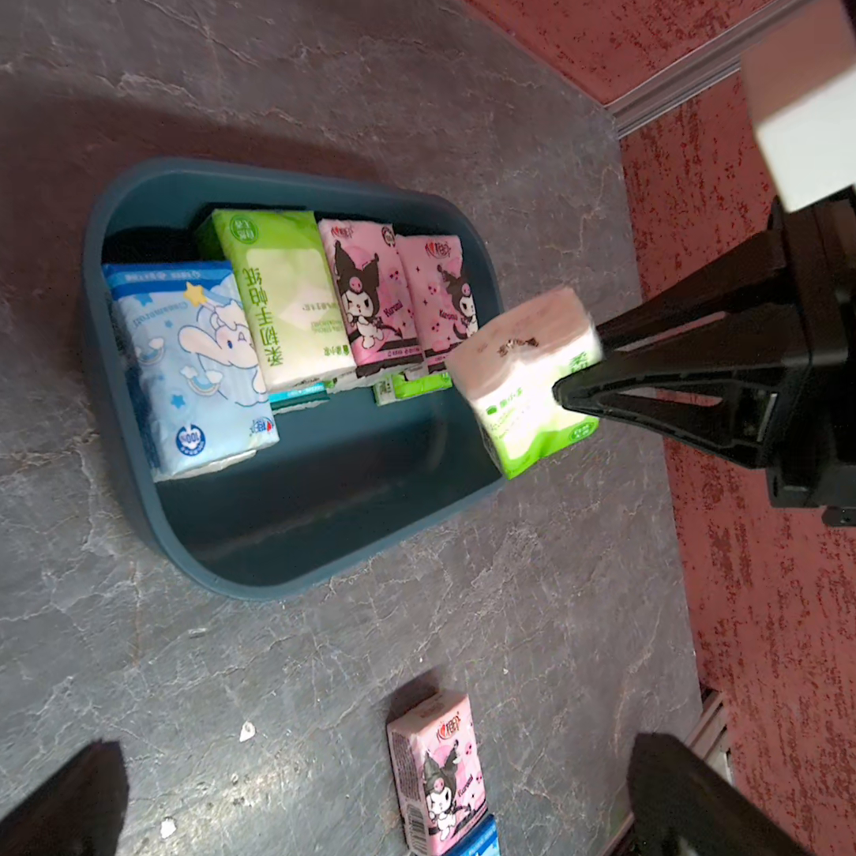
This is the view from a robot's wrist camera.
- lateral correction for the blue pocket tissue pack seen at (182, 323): left
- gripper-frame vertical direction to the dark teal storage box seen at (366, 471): down
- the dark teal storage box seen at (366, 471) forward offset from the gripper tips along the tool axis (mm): 231
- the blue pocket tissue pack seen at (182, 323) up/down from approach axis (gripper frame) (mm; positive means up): 42
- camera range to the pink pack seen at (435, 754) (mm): 312
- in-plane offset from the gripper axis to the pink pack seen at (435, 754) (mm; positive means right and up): (33, -195)
